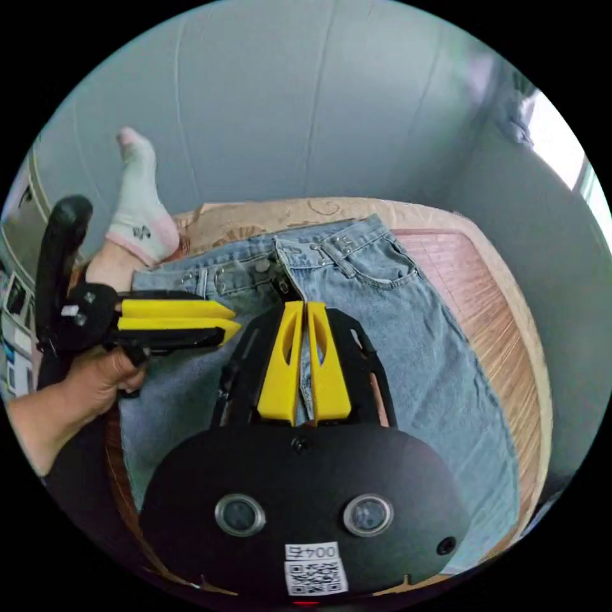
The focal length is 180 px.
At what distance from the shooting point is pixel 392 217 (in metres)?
0.40

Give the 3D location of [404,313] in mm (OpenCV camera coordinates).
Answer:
(155, 8, 261)

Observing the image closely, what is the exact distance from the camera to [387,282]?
0.903 ft

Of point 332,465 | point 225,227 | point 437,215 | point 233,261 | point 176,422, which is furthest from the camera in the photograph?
point 437,215

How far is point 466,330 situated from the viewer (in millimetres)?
266

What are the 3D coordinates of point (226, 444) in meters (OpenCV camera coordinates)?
(-0.026, 0.043, 0.043)

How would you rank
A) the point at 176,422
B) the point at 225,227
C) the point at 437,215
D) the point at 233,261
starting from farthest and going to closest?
the point at 437,215 > the point at 225,227 > the point at 233,261 > the point at 176,422

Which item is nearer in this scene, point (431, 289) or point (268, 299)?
point (268, 299)

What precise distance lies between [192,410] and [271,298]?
191 mm

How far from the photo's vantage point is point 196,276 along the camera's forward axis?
256 millimetres

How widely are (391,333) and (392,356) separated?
0.04 meters

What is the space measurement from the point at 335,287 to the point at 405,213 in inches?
14.88

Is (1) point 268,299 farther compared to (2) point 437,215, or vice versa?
(2) point 437,215

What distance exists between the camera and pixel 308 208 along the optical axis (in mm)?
375

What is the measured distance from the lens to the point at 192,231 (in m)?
0.33

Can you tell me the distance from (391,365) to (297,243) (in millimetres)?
237

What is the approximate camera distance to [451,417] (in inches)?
7.76

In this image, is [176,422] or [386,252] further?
[386,252]

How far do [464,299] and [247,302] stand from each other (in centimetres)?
43.0

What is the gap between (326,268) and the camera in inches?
10.34

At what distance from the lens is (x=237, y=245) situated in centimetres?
28.2

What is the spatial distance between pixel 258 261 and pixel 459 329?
384 mm

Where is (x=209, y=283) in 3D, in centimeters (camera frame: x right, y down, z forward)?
(-15.4, -4.0, 25.1)
